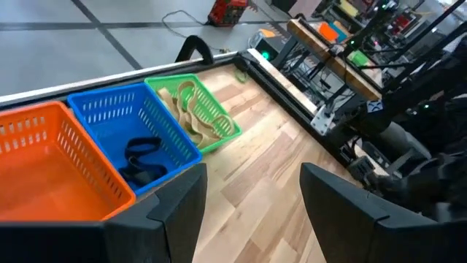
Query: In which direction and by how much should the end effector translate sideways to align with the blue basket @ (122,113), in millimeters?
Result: left 186
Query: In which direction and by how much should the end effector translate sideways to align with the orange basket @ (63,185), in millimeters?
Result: left 210
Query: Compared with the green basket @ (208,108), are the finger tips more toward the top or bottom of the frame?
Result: bottom
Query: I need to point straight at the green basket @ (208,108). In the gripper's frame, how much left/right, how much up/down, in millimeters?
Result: left 62, down 54
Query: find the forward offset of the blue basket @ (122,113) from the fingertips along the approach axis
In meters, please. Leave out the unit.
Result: 0.257
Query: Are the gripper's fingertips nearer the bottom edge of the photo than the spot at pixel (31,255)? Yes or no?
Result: no
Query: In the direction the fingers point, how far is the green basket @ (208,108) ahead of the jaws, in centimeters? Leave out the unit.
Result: 34.2
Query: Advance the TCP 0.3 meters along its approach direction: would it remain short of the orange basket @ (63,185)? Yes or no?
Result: no
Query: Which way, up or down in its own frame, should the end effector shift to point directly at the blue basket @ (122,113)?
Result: down
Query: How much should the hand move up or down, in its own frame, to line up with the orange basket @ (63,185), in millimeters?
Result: down 95
